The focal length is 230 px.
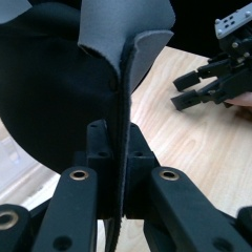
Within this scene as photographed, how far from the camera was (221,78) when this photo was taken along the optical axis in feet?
1.162

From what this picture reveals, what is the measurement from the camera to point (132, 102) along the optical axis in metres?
0.392

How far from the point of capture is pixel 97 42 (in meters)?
0.070

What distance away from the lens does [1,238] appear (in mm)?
46

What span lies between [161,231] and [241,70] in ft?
1.057

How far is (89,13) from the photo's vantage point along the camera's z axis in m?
0.069

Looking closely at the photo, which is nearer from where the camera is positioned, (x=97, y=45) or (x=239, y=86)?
(x=97, y=45)

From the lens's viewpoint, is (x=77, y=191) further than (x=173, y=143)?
No

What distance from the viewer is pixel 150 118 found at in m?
0.365

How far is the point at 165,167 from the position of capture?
0.260ft

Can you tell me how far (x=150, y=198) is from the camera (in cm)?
7.7

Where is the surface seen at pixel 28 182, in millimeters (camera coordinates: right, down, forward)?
(-113, 66, 250)

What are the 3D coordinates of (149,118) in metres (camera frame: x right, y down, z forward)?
(0.035, -0.012, 0.365)

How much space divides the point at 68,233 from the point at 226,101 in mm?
356

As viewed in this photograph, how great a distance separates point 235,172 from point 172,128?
0.098m

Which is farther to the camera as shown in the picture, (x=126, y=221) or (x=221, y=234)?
(x=126, y=221)

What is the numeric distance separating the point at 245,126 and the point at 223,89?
76mm
